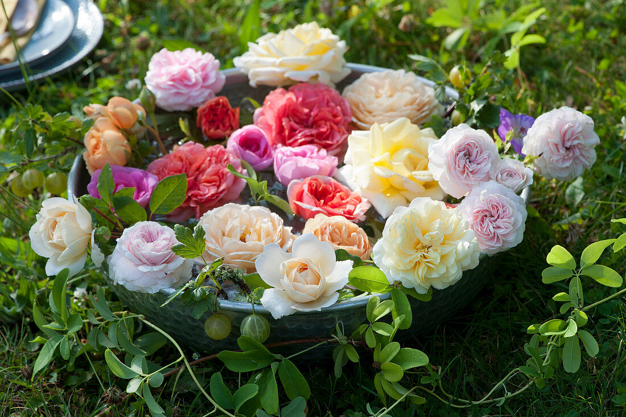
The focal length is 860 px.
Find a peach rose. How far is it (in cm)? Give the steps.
Position in the image: (339, 234)
Edges: (308, 219), (371, 249)
Apparent span = sqrt((371 - 308)**2 + (249 - 219)**2) = 70 px
Real span ~ 6.0 cm
Distance = focal length * real span / apparent span = 860 * 6.0 / 70 = 73.7 cm
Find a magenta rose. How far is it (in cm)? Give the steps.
Position in the image: (305, 117)
Edges: (255, 111), (349, 123)
Apparent span = sqrt((349 - 255)**2 + (123 - 111)**2) = 95 px
Real span ~ 9.3 cm
Distance = focal length * real span / apparent span = 860 * 9.3 / 95 = 84.2 cm
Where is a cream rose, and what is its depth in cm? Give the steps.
Position in the image: (295, 57)
Edges: (233, 62), (344, 52)
Apparent span = sqrt((344 - 233)**2 + (62 - 52)**2) = 111 px
Real span ~ 11.5 cm
Distance = focal length * real span / apparent span = 860 * 11.5 / 111 = 89.1 cm
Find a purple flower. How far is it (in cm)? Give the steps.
Position in the image: (127, 180)
Edges: (90, 180), (156, 185)
Apparent span = sqrt((156 - 90)**2 + (185 - 180)**2) = 66 px
Real span ~ 6.0 cm
Distance = focal length * real span / apparent span = 860 * 6.0 / 66 = 78.2 cm
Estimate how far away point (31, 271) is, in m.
0.86
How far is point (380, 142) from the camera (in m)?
0.78
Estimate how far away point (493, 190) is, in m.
0.70
